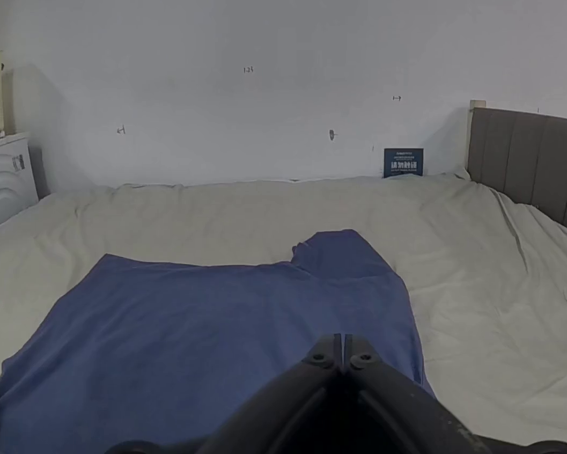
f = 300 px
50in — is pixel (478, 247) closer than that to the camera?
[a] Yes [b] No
[a] Yes
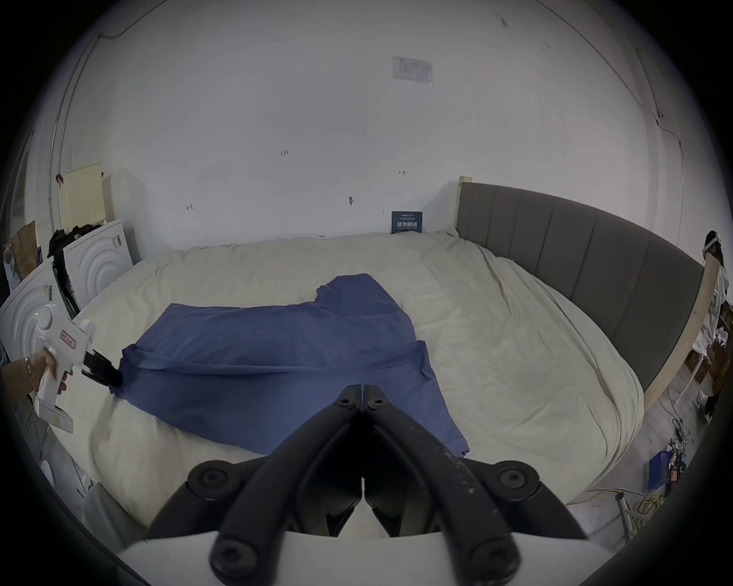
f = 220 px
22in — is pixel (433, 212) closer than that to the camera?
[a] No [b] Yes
[a] No
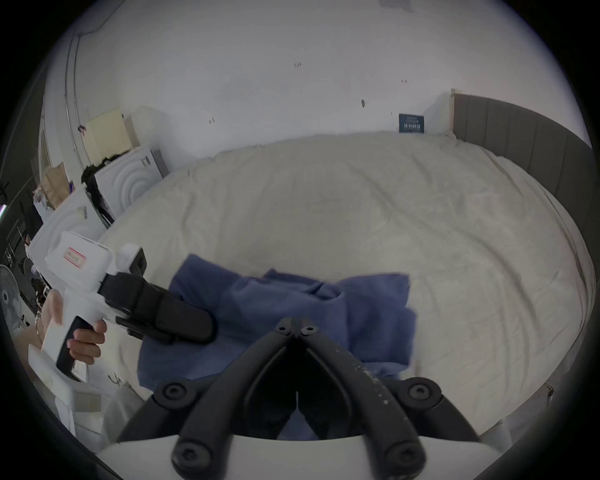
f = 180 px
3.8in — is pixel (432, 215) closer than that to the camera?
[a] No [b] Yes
[a] No
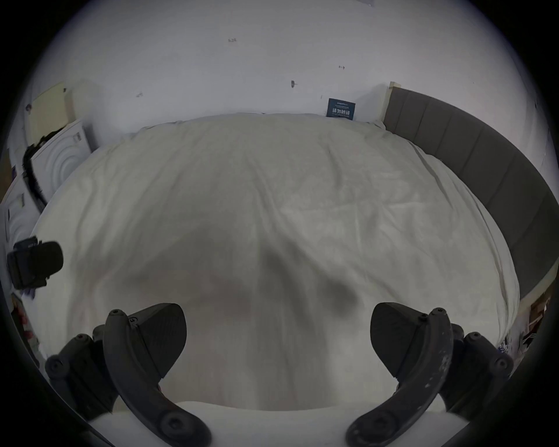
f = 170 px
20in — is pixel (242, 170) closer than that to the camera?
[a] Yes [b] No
[a] Yes
